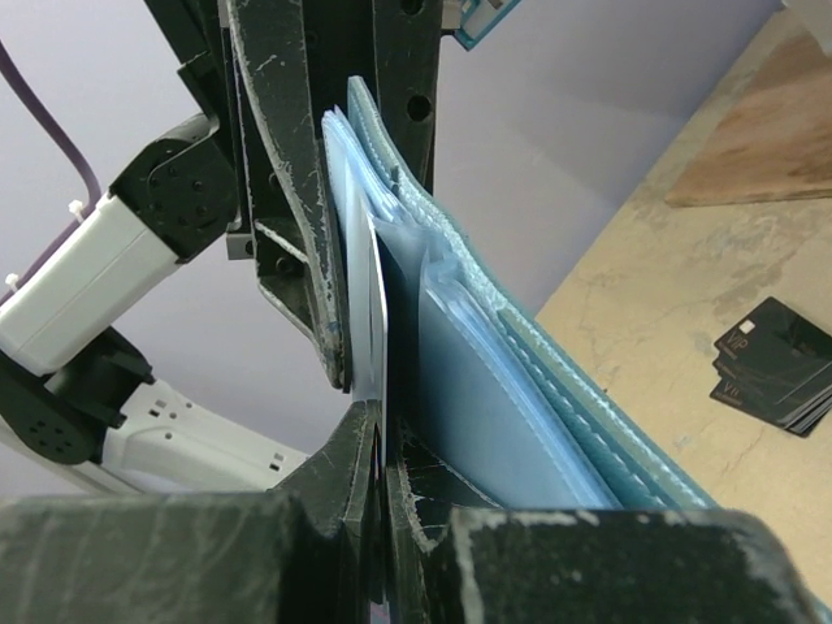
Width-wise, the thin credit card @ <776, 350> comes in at 2 inches.
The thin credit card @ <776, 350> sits 15 inches from the camera.
